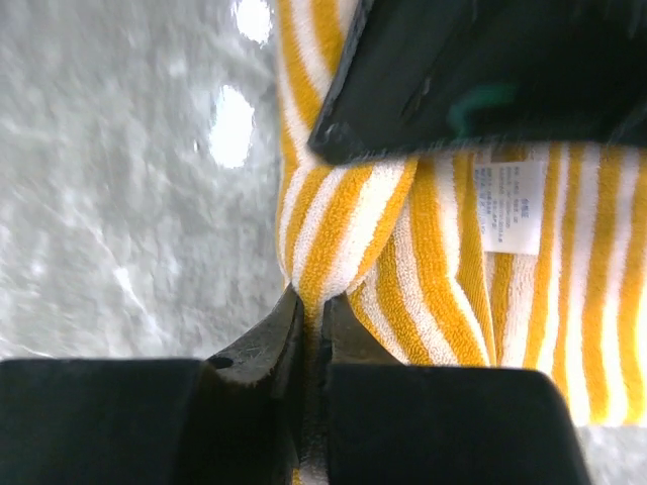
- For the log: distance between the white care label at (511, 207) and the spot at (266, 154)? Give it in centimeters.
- Around 11.0 cm.
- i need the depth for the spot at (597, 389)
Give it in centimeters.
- Roughly 17.2 cm.
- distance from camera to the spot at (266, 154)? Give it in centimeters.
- Somewhere near 17.6 cm.
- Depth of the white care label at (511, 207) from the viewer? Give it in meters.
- Roughly 0.173 m.
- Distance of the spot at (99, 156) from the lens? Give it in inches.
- 6.9 in.
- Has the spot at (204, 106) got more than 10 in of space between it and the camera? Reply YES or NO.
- NO
